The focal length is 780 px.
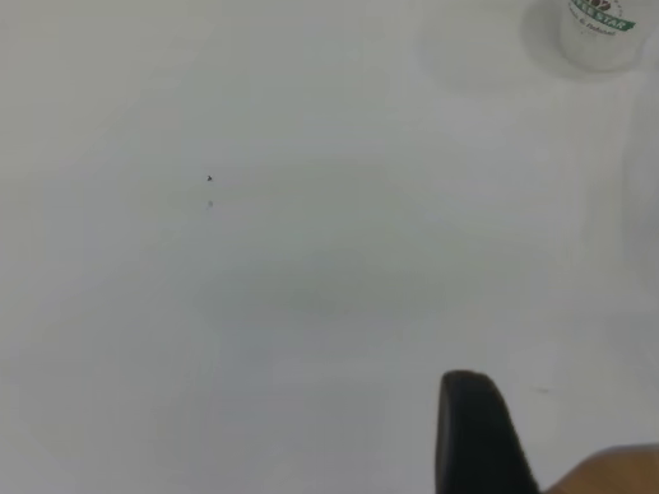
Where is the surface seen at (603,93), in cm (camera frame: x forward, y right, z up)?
(57.9, 19.9, 11.2)

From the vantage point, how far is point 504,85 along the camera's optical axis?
586 millimetres

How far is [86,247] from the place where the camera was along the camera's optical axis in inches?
21.38

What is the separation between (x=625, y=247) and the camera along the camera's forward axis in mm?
525

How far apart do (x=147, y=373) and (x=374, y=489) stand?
0.16 meters

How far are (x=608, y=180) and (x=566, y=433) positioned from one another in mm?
182

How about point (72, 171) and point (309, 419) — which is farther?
point (72, 171)

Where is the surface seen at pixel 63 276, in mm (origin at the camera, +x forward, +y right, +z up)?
(534, -183, -21)

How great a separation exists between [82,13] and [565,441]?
1.597ft

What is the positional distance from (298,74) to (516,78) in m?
0.16

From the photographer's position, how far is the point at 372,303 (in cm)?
51.6

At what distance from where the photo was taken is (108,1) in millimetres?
639

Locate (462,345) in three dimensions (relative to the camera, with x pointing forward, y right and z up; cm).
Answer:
(50.1, 8.5, -6.3)

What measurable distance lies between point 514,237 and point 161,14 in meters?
0.33

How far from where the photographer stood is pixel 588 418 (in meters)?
0.48

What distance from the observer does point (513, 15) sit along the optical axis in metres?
0.61

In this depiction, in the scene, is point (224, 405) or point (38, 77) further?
point (38, 77)

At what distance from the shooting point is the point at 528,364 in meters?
0.49

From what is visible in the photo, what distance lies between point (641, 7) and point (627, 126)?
0.307ft

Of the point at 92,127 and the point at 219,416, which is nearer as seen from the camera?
the point at 219,416

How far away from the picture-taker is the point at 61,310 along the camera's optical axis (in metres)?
0.52
